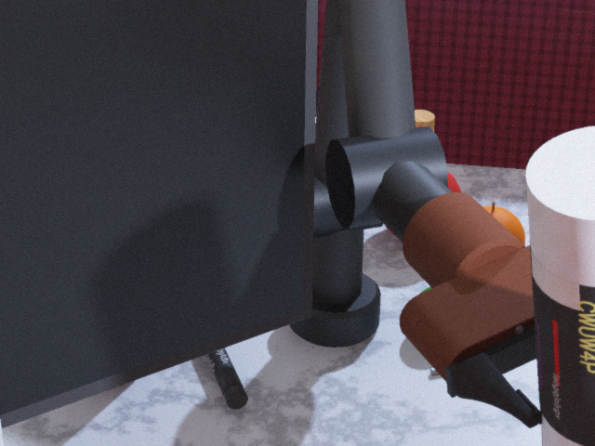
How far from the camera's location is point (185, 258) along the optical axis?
0.980m

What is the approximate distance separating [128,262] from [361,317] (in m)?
0.320

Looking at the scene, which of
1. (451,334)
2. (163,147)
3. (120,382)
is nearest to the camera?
(451,334)

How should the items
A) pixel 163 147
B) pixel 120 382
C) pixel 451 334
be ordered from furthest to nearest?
pixel 120 382, pixel 163 147, pixel 451 334

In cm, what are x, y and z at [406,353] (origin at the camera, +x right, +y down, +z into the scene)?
(9.0, 10.8, 123.3)

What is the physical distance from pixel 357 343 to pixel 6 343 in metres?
0.391

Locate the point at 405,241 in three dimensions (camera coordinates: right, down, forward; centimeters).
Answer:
(6.6, 1.1, 91.3)

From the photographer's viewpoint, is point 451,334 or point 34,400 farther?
point 34,400

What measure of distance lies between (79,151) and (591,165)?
1.077ft

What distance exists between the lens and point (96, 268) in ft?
3.091

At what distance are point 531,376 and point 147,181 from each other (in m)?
0.422

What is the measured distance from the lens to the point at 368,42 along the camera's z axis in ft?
3.249

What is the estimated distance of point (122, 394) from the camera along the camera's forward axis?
1182 mm

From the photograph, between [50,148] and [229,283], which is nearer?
[50,148]

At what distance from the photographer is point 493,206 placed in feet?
4.312

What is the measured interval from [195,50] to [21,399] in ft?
0.821

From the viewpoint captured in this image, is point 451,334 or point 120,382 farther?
point 120,382

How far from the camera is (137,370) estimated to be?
100.1 centimetres

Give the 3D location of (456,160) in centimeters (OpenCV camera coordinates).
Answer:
(19.2, -7.6, 179.9)

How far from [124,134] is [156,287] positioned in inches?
4.69

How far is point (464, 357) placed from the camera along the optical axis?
2.699 feet

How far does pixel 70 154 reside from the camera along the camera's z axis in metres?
0.893

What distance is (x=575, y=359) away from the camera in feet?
2.418
